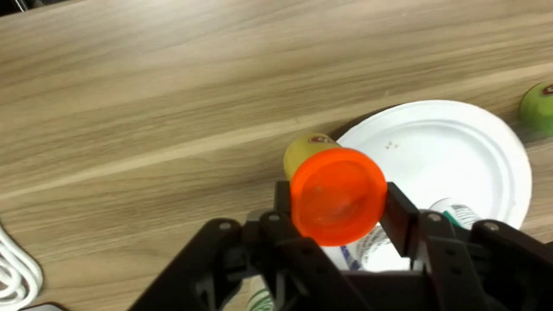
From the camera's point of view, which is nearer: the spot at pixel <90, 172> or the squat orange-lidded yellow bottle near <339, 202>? the squat orange-lidded yellow bottle near <339, 202>
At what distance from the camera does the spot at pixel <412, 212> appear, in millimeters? 131 mm
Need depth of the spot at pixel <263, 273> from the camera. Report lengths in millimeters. 120 mm
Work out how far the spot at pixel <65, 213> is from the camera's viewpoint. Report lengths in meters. 0.282 m
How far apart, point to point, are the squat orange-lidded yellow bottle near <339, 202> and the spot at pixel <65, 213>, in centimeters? 25.4 cm
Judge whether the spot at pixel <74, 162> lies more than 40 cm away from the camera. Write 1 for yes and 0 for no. 0
